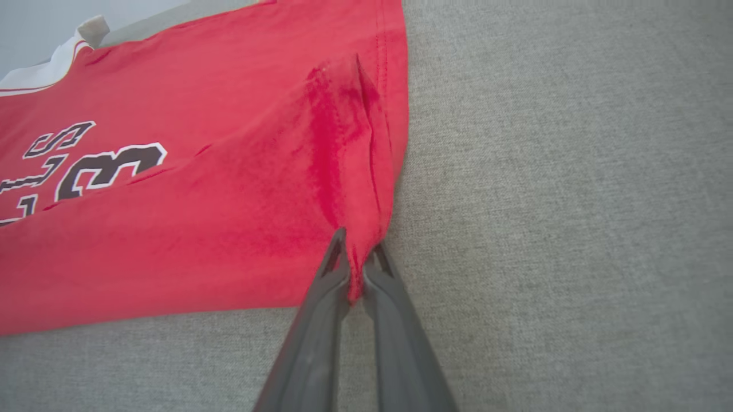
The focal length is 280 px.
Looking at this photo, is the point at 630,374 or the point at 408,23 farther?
the point at 408,23

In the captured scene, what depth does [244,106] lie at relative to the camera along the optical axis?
173 millimetres

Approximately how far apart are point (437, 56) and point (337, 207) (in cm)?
11.0

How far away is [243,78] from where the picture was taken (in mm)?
186

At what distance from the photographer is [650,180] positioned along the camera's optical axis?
0.109 metres

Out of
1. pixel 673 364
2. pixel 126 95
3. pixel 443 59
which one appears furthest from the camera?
pixel 126 95

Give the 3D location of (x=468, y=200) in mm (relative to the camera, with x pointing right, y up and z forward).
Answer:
(43, 12, 121)

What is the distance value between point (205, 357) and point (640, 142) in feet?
0.682

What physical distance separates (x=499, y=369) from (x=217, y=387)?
110 millimetres

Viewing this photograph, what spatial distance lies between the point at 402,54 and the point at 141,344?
203 mm

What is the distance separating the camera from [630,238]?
0.103 m

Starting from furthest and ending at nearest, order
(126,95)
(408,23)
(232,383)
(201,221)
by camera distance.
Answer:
(126,95), (408,23), (201,221), (232,383)

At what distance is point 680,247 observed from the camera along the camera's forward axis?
9.8 centimetres

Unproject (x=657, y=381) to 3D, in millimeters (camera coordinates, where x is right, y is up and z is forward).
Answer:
(93, -50, 85)

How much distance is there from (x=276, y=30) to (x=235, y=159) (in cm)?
13.8

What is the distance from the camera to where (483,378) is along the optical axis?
0.316 ft

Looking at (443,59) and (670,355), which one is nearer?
(670,355)

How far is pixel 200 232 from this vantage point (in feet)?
0.438

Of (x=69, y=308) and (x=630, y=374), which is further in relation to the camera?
(x=69, y=308)

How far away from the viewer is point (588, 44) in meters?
0.143

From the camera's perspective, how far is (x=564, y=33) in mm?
150

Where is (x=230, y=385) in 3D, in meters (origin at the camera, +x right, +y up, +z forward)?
(-0.057, -0.064, 0.112)

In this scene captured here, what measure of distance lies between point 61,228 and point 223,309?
11.3 cm
